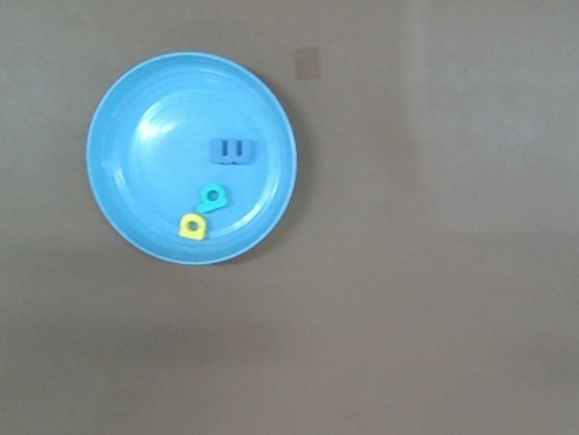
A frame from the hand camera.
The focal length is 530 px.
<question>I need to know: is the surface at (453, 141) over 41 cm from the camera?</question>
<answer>Yes.</answer>
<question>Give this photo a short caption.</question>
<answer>Toy letters on a blue plate</answer>
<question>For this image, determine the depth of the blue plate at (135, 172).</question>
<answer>53.7 cm.</answer>
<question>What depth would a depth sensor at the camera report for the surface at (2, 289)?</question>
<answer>56.7 cm.</answer>
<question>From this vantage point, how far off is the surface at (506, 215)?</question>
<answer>51.6 cm.</answer>
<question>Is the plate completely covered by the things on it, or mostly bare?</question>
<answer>Mostly bare</answer>
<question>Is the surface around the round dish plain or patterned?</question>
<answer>Mostly plain</answer>
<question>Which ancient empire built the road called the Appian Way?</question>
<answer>The Romans, during the Republic</answer>
